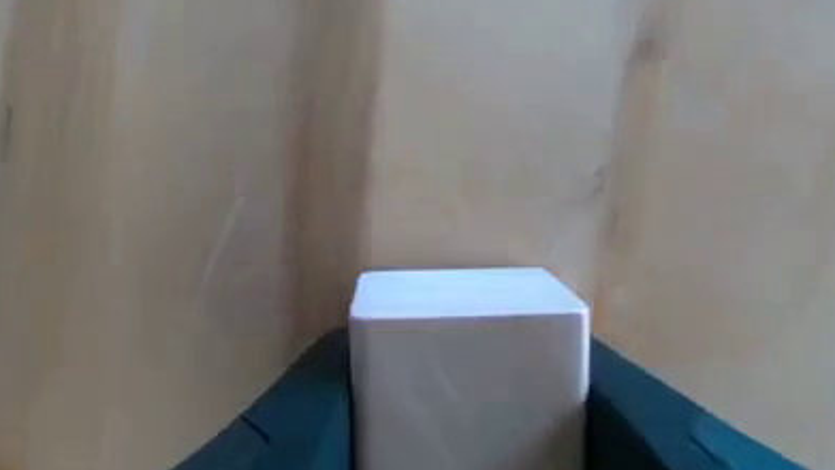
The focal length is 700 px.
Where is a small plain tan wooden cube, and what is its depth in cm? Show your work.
Position in the image: (468, 334)
Opposite edges: (355, 409), (584, 409)
Span in the image = 584 − 355 = 229 px
Physical span ≈ 2.8 cm
Distance = focal length × physical span ÷ span in the image = 700 × 2.8 ÷ 229 = 8.6 cm
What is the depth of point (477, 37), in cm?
10.7
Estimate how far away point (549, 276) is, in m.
0.10
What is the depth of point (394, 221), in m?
0.11
